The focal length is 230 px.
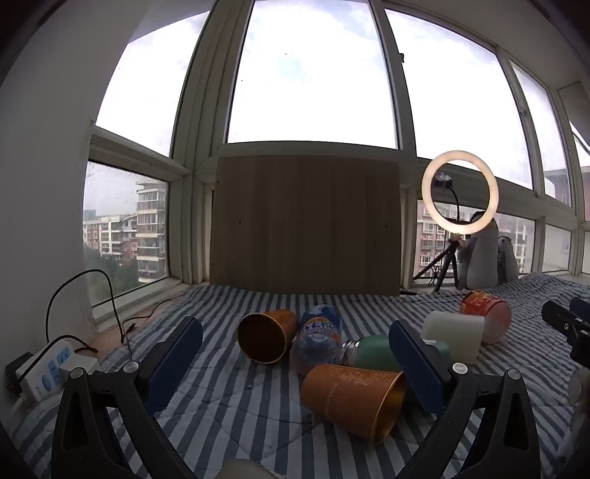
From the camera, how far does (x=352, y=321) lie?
42.1 centimetres

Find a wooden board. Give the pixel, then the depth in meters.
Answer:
(305,224), 0.608 meters

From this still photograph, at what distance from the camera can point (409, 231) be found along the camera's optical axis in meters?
0.667

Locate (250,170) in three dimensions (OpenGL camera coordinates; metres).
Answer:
(-0.131, 0.235, -0.619)

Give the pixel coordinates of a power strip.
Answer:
(44,370)

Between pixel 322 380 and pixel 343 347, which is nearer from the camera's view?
pixel 322 380

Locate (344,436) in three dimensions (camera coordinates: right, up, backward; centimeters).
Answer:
(4.4, -16.8, -15.2)

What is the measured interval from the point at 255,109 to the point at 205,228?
0.445m

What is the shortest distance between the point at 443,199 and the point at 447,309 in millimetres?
361

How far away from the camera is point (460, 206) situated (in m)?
0.617

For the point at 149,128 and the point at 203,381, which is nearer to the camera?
the point at 203,381

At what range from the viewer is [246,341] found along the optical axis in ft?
0.971

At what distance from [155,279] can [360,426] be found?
65.5 centimetres

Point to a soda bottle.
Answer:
(317, 338)

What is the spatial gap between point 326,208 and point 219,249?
1.057 ft

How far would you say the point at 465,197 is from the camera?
610 millimetres

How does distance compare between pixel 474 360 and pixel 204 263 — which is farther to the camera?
pixel 204 263

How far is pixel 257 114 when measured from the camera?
661 millimetres

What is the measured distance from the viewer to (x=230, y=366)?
26.2 centimetres

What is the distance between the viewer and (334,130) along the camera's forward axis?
0.661 metres
